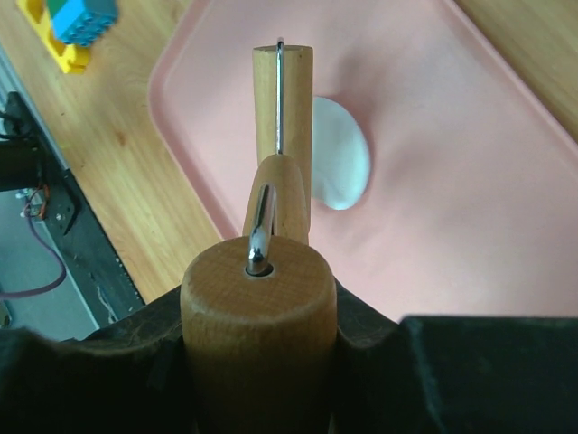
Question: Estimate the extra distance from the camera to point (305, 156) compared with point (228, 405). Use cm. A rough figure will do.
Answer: 12cm

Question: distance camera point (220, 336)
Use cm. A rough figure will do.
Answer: 7cm

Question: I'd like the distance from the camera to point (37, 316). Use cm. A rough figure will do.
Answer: 64cm

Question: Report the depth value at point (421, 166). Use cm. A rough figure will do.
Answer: 22cm

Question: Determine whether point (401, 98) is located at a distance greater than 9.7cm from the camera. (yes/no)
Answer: yes

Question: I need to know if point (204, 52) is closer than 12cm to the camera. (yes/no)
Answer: no

